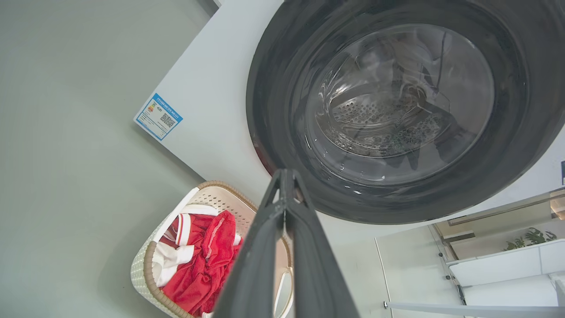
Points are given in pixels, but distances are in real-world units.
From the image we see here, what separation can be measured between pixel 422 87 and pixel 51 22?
760 millimetres

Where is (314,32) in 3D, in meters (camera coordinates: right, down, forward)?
(0.042, -0.184, 0.285)

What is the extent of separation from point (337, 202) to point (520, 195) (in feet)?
1.13

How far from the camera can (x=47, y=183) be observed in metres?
0.35

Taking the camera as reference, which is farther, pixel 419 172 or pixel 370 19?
pixel 419 172

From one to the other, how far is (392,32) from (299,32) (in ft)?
0.41

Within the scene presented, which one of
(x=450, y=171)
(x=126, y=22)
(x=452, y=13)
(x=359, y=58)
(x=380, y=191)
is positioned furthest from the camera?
(x=126, y=22)

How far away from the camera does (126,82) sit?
525 millimetres

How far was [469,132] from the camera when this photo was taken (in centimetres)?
35.2

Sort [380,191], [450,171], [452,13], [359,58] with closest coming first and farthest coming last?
[452,13] < [359,58] < [450,171] < [380,191]

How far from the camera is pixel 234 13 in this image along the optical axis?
304 millimetres

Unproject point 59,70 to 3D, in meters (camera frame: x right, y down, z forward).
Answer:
(-0.461, -0.204, 0.417)

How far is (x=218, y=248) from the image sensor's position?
1.489ft

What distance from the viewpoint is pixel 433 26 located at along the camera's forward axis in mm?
264

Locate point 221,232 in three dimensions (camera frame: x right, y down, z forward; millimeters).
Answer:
(-130, 134, 457)

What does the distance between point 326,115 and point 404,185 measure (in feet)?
0.74

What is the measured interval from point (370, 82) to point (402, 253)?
6.081ft

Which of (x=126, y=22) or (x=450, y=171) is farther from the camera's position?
(x=126, y=22)

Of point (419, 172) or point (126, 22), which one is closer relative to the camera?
point (419, 172)

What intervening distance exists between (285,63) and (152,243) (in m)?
0.34

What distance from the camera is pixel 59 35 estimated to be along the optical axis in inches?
17.12

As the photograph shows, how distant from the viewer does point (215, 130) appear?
441mm

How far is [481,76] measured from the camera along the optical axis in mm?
289
